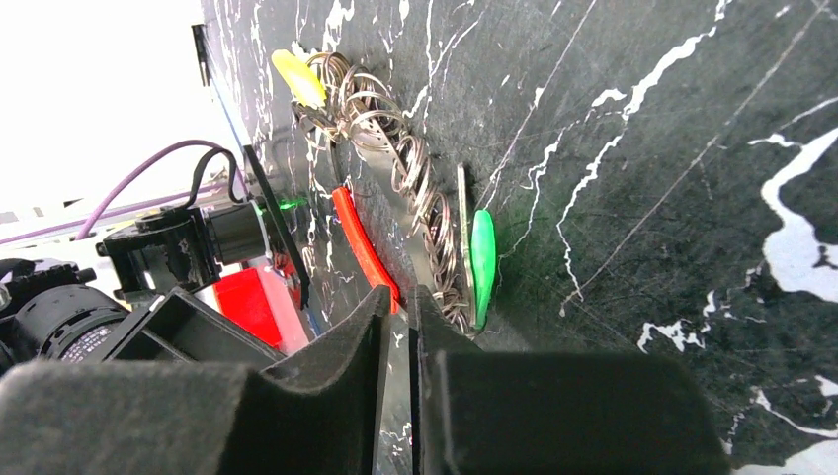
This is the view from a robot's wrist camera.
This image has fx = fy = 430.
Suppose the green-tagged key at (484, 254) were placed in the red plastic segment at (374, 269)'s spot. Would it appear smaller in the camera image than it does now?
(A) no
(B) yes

B

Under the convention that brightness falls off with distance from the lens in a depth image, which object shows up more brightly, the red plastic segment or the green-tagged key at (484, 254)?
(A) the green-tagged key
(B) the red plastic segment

A

